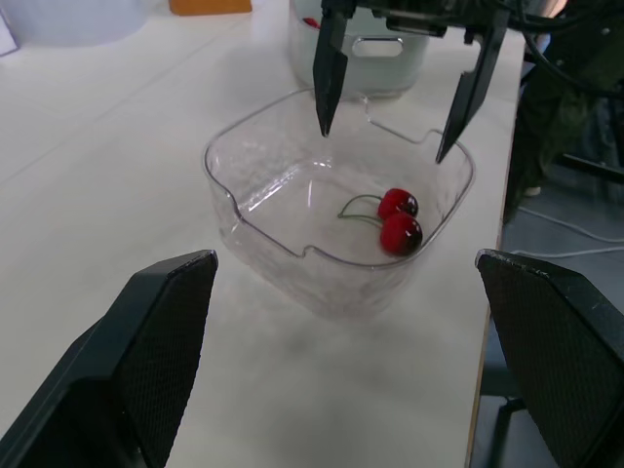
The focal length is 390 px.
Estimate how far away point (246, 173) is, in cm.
30.8
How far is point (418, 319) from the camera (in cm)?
25.9
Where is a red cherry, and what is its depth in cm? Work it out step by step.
Location: (402, 233)
Edge pixels: (382, 246), (418, 224)
Size in the image = √((418 - 382)² + (246 - 224)²) = 42 px
True size ≈ 3.0 cm
Depth = focal length · true size / size in the image = 390 · 3.0 / 42 = 27.9 cm
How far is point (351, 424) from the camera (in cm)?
21.1
